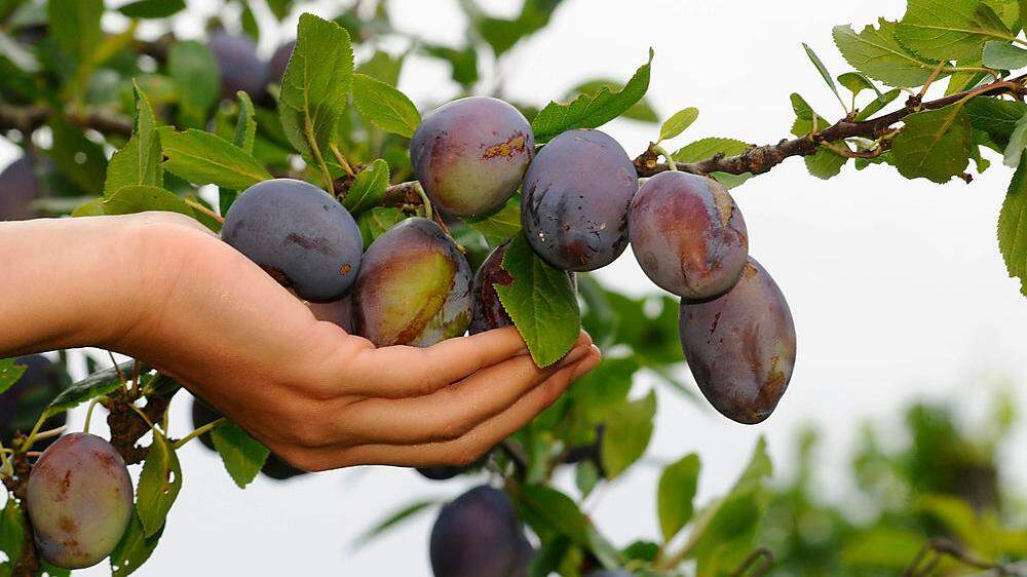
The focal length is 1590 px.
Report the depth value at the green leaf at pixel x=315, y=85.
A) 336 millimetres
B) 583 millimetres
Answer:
B) 583 millimetres
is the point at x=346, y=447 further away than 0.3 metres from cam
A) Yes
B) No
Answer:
A) Yes
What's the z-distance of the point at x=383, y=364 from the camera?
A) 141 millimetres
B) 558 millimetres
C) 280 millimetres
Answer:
B) 558 millimetres
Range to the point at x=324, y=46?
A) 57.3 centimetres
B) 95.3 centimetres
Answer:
A) 57.3 centimetres
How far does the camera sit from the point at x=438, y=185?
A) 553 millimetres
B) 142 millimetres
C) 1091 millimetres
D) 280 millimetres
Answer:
A) 553 millimetres
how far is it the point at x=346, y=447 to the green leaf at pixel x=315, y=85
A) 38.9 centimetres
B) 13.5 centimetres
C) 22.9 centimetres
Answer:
B) 13.5 centimetres
